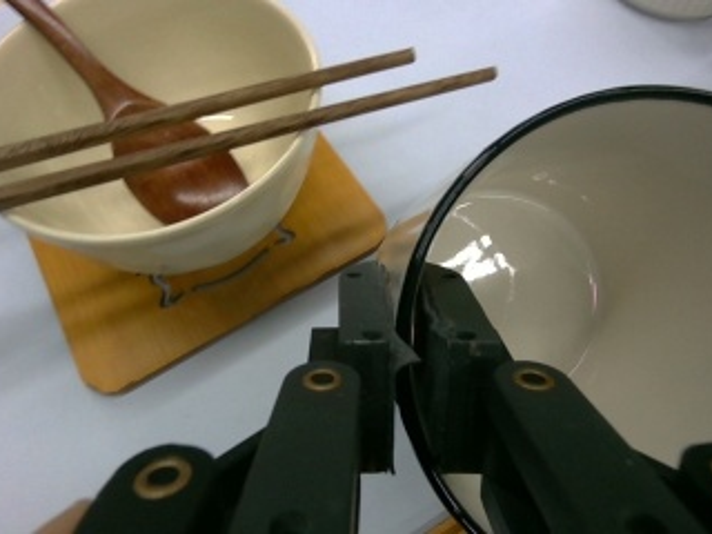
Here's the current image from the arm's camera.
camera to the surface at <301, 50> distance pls 17.5 cm
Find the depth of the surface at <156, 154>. 14.5 cm
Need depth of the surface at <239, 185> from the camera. 19.6 cm
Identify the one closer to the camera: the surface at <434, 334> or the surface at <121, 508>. the surface at <121, 508>
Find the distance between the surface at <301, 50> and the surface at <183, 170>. 6.3 cm
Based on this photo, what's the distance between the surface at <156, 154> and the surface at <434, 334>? 10.7 cm
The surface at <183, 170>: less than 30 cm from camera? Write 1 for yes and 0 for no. 1
